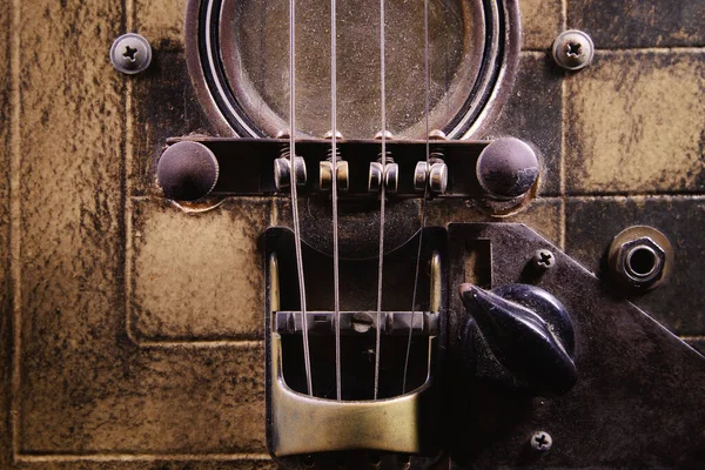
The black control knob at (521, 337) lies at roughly 213 mm from the camera.
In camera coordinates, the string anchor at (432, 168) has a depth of 223 mm.
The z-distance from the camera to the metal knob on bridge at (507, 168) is 222 mm.
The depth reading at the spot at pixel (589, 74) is 250 mm.
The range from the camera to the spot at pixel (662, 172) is 250 mm.
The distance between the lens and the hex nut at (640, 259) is 249 mm.
